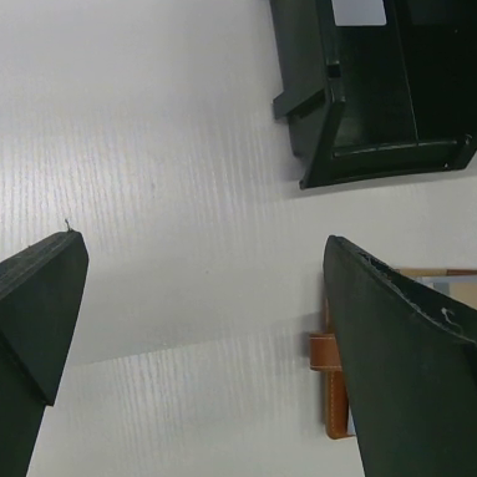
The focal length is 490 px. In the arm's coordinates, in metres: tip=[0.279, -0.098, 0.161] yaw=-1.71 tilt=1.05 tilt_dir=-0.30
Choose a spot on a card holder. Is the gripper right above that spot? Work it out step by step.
Card holder: at (475, 289)
Spot straight below the gripper: (148, 248)
Offset right in the picture ≈ 0.230 m
Offset up in the picture ≈ -0.027 m
Picture right, in the arm's axes = (cos(yaw), sin(yaw)) = (cos(-1.71), sin(-1.71)) = (-0.139, -0.990)
Picture up, in the arm's axes = (-sin(yaw), cos(yaw)) = (0.990, -0.139)
Move = offset right × picture right + offset up × picture up = 0.230 × (-0.139, -0.990) + (-0.027) × (0.990, -0.139) = (-0.059, -0.224) m
Goal = tip + move = (0.279, -0.098) + (-0.059, -0.224) = (0.220, -0.322) m
Distance to move = √((-0.059)² + (-0.224)²) = 0.232 m
Lined up (within 0.02 m)? 0.232 ≥ 0.02, so no
